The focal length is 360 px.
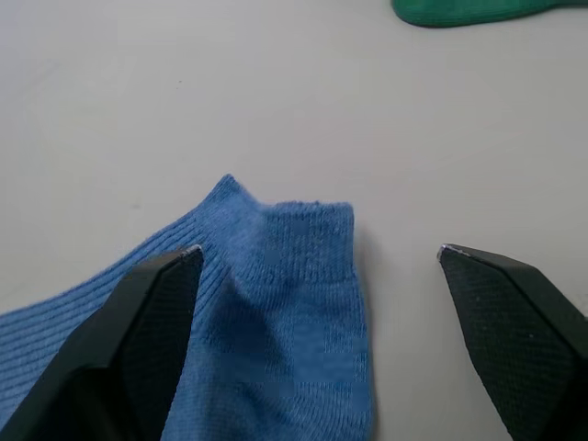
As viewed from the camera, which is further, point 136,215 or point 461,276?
point 136,215

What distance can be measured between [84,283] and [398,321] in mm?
98

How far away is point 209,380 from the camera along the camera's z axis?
92 mm

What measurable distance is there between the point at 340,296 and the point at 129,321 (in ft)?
0.175

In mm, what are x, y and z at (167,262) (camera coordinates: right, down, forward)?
(-27, 10, 79)

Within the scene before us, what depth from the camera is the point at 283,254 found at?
0.098 m

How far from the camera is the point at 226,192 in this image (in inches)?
4.77

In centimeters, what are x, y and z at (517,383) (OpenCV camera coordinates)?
(4.3, 3.2, 6.8)

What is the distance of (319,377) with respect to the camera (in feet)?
0.292

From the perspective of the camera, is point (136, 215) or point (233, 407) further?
point (136, 215)

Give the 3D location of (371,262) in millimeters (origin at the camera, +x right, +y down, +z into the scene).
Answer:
(23, 12, 104)

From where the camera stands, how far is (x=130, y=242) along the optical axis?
0.405ft

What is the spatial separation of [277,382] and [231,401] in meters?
0.012

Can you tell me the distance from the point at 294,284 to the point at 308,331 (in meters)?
0.013

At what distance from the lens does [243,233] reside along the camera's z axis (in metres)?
0.107

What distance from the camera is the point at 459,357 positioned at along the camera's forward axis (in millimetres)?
90

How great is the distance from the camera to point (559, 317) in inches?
2.42

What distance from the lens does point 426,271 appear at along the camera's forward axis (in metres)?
0.101

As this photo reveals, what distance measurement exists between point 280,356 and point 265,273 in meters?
0.022

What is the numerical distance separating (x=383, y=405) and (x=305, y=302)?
0.031 meters
